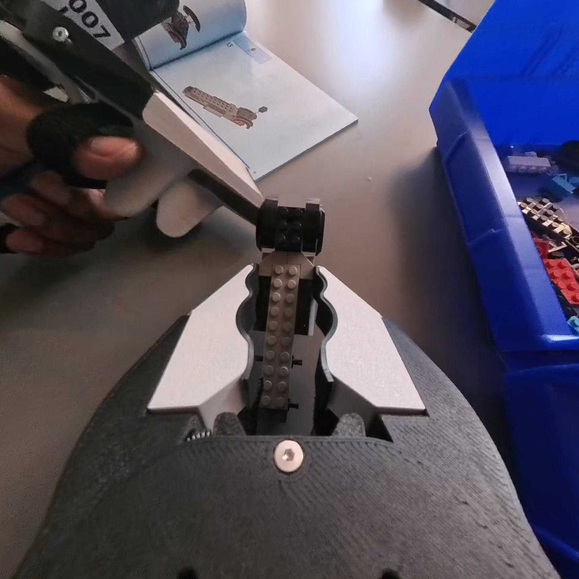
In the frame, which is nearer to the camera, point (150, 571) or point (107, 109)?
point (150, 571)

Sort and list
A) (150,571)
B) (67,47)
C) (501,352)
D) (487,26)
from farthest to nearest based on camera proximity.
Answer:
(487,26) → (501,352) → (67,47) → (150,571)

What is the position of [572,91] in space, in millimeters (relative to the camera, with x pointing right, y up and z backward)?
(217, 152, -186)

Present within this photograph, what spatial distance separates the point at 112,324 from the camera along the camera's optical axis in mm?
165

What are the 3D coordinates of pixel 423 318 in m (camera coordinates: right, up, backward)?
(0.092, -0.020, -0.167)

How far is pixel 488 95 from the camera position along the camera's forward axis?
0.19 metres

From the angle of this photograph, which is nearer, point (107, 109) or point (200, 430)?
point (200, 430)

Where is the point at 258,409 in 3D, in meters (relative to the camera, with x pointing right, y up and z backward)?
(-0.016, -0.063, -0.128)

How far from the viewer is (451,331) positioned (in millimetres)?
164

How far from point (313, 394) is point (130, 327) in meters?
0.13

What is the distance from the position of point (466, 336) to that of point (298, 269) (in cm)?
12.3

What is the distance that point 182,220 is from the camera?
0.577 ft

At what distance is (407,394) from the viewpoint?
6.8cm

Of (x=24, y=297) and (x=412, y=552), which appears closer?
(x=412, y=552)

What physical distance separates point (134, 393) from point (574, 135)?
366 millimetres

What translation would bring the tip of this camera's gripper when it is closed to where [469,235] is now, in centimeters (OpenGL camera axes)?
(11.6, 1.9, -0.1)

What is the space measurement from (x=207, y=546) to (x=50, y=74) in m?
0.20

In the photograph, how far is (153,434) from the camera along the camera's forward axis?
57 millimetres

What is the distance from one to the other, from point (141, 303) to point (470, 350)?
0.23m

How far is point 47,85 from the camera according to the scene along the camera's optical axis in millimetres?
133

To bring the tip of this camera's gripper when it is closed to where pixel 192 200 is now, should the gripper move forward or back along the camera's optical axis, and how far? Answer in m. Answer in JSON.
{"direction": "forward", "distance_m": 0.022}

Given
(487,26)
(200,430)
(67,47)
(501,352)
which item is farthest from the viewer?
(487,26)

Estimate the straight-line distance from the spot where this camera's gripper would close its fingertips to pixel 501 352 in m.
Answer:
0.13

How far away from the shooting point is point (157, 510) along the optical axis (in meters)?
0.04

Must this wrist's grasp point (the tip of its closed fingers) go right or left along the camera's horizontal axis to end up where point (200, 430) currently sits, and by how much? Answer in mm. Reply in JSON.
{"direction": "left", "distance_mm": 22}

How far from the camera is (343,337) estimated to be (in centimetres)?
8.5

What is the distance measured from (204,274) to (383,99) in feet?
0.84
